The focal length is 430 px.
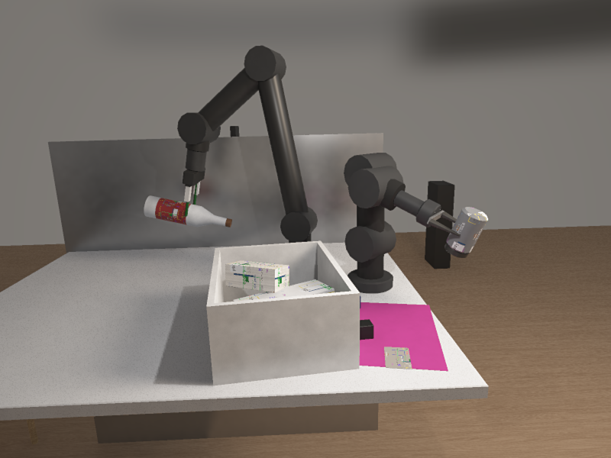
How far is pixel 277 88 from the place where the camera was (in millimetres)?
1323

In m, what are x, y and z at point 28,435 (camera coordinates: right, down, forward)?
(-1.354, 1.010, 2.095)

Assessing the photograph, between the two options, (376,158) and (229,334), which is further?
(376,158)

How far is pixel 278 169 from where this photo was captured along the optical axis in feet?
4.52

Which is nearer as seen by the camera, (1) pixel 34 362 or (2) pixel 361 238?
(1) pixel 34 362

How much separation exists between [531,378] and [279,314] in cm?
219.8

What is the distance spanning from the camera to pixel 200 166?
1.45 metres

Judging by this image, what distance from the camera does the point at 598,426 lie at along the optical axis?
2.06 metres

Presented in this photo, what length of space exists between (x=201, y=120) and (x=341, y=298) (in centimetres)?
81.1

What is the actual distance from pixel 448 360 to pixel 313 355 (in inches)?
11.64

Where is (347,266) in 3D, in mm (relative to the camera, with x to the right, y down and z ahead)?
(151, 135, 1528)

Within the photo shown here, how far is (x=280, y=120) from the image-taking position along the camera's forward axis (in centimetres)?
133.7

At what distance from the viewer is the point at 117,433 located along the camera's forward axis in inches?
79.55

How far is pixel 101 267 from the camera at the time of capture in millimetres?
1589

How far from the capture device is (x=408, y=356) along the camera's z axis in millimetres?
938

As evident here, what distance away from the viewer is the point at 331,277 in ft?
3.48

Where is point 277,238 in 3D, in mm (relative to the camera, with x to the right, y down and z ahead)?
(-118, 41, 1820)

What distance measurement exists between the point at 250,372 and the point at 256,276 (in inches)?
10.20

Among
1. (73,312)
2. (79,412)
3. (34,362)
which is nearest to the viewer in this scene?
(79,412)

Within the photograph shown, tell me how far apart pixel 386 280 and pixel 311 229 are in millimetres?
296

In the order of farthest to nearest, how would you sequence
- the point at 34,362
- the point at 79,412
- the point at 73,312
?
1. the point at 73,312
2. the point at 34,362
3. the point at 79,412

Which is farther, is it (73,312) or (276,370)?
(73,312)

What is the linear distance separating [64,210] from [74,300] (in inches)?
24.50
